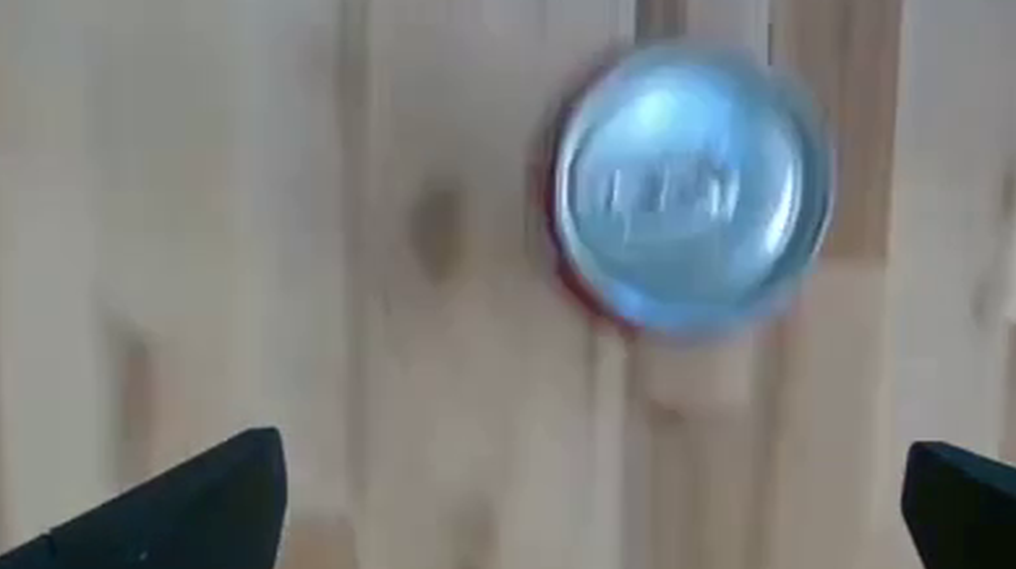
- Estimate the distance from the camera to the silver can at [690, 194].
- approx. 28.5 cm
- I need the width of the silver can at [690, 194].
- approx. 9.5 cm
